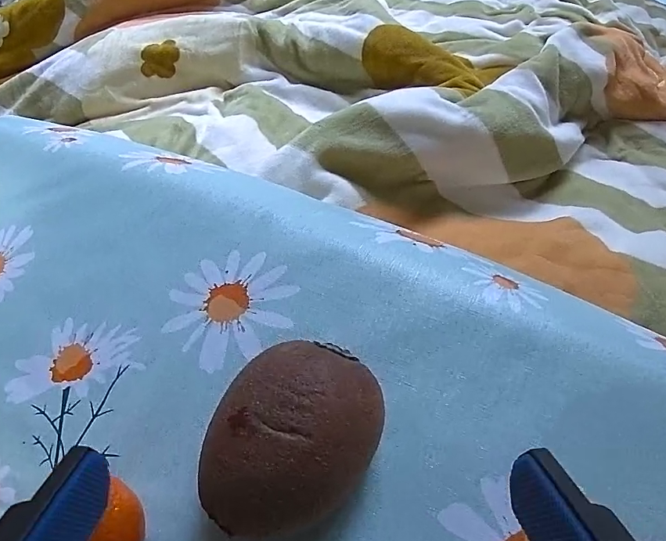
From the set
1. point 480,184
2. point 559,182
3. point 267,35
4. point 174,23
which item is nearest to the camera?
point 480,184

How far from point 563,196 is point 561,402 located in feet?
1.167

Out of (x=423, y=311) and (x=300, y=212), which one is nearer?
(x=423, y=311)

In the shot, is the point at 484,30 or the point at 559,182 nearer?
the point at 559,182

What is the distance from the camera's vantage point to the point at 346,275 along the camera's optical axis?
0.195 metres

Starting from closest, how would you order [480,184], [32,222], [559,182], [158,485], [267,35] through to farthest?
[158,485], [32,222], [480,184], [559,182], [267,35]

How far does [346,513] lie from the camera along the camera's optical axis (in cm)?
14.2

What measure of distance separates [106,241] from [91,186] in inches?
1.98

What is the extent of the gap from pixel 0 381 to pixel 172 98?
20.52 inches

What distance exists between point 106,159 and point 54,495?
232mm

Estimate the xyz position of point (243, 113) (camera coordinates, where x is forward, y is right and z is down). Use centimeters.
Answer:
(53.3, -10.2, -18.5)

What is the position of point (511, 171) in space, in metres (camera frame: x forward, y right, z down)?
(0.433, 0.171, -0.097)

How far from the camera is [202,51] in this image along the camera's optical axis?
611 millimetres

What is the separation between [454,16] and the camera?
2.234 ft

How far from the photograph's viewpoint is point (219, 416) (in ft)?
0.444

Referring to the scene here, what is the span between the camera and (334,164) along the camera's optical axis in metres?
0.392

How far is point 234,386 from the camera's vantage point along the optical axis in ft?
0.468

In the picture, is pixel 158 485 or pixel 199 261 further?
pixel 199 261

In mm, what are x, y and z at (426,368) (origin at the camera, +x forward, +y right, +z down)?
(169, 34, 35)

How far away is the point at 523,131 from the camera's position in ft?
1.382

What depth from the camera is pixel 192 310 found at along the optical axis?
0.193 metres

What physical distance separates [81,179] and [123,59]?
486mm

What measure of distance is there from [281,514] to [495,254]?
0.957 ft
